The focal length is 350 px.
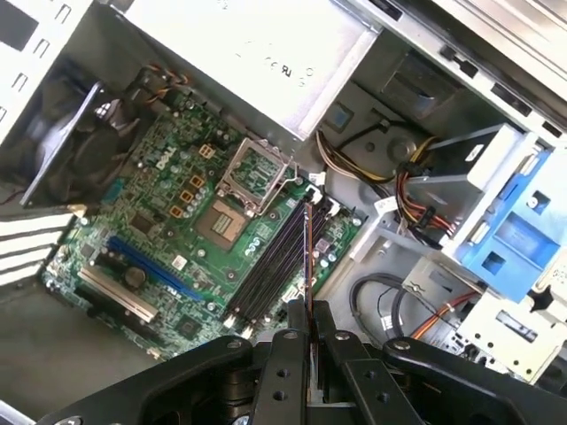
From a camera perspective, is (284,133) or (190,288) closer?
(284,133)

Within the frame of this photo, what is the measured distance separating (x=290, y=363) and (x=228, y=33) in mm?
186

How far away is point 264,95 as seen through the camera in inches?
8.13

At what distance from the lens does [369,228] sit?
1.188 ft

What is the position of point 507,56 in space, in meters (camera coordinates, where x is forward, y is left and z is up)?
(0.189, -0.122, 0.088)

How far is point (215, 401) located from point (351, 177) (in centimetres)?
28.8

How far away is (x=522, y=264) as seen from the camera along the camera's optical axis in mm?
203

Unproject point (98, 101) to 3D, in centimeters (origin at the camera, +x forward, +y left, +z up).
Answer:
(21.6, 11.6, 7.2)

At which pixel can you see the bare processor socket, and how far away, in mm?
(221, 221), 355 mm

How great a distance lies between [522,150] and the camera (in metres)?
0.20

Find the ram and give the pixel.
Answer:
[306,258]

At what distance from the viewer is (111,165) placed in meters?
0.28

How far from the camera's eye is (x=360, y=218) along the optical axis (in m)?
0.35

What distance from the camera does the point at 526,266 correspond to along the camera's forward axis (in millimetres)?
203

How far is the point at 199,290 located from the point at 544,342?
290 millimetres

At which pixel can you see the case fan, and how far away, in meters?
(74,123), 0.208 meters

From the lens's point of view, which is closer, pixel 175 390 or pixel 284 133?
pixel 175 390

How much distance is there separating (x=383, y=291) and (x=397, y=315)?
0.118ft

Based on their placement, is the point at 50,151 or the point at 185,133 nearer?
the point at 50,151

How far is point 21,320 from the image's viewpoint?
0.31m
